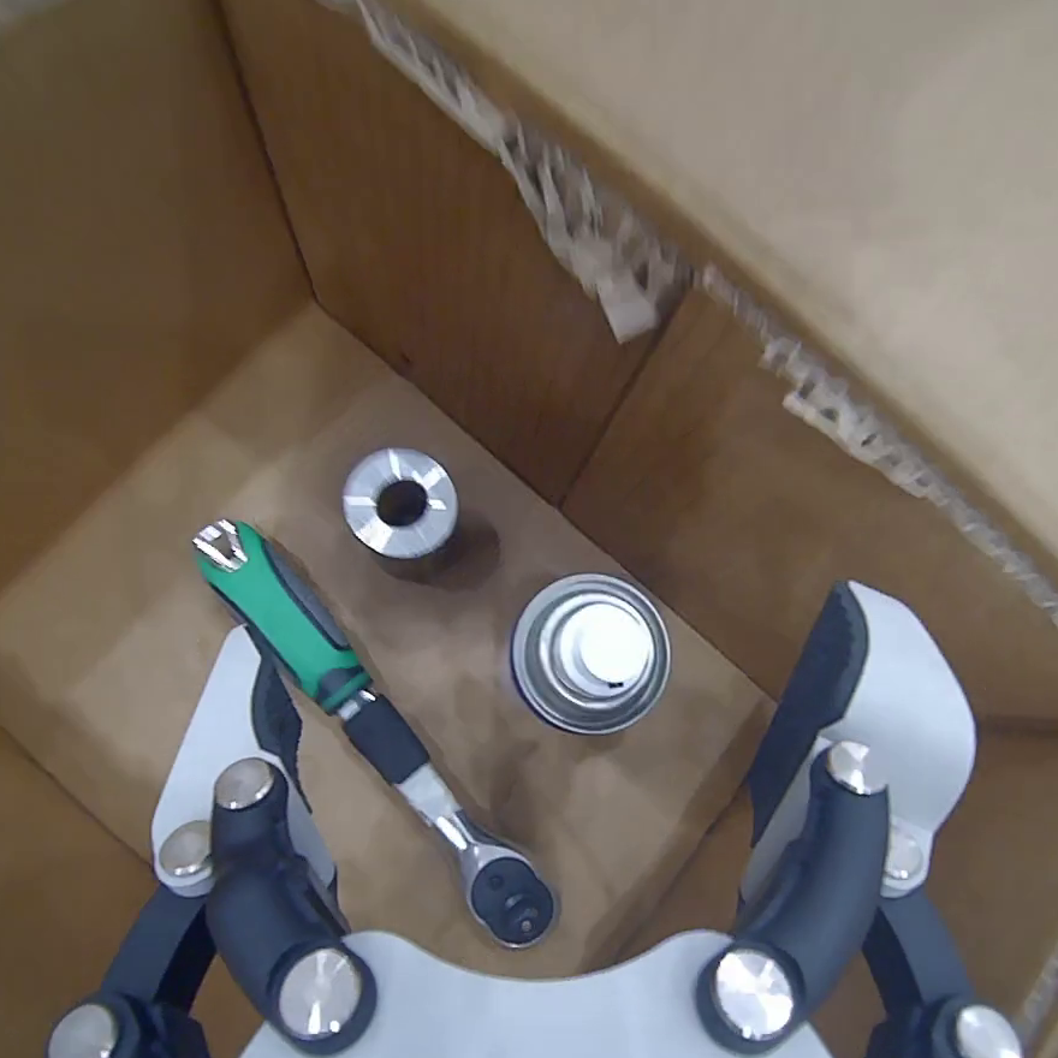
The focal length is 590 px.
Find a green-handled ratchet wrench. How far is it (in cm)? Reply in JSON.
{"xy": [290, 626], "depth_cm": 21.4}
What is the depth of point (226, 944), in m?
0.066
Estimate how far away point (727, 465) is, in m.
0.153
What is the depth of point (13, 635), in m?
0.220
